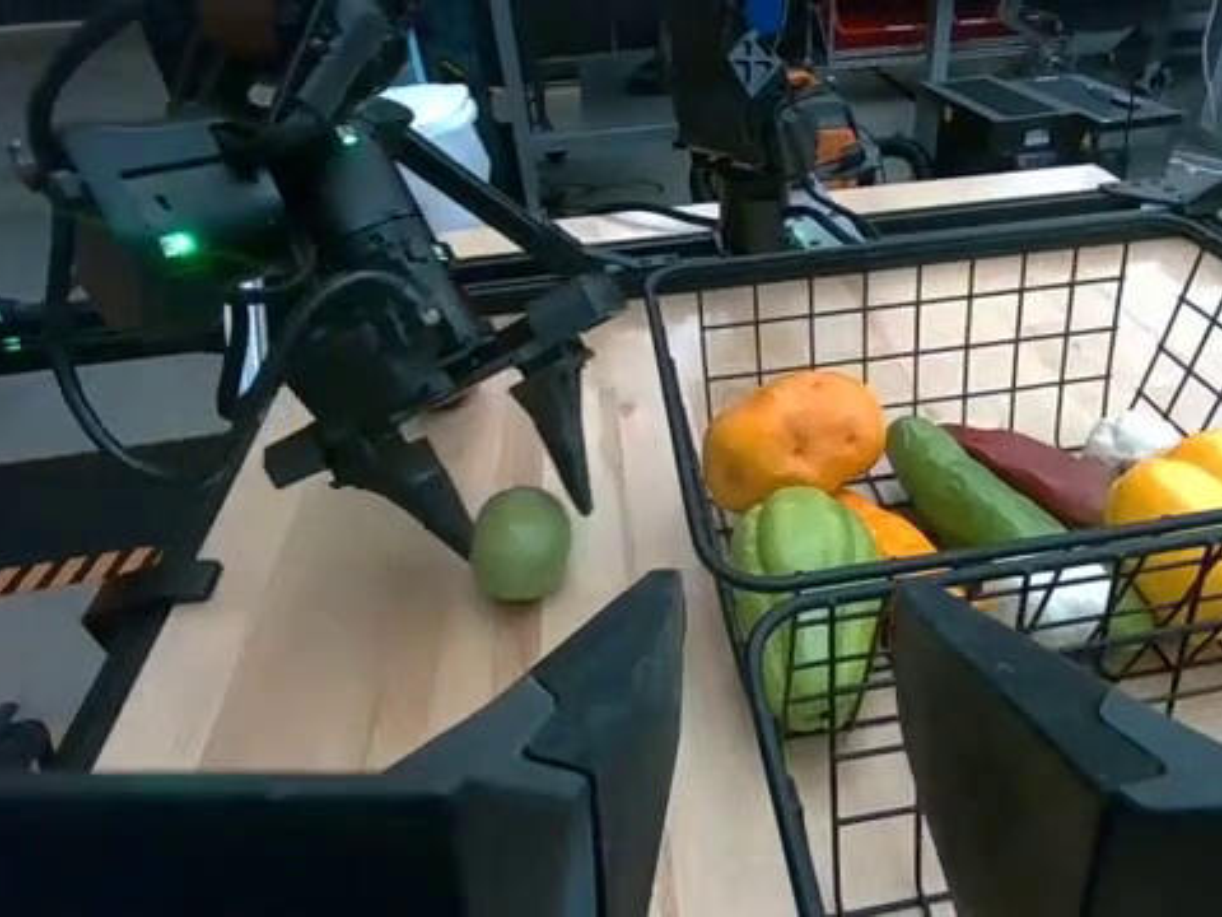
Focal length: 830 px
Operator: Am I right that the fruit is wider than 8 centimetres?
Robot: no
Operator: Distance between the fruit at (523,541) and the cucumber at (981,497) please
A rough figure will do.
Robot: roughly 21 centimetres
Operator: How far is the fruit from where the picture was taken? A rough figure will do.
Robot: roughly 38 centimetres
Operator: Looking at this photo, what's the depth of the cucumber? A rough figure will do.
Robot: roughly 38 centimetres
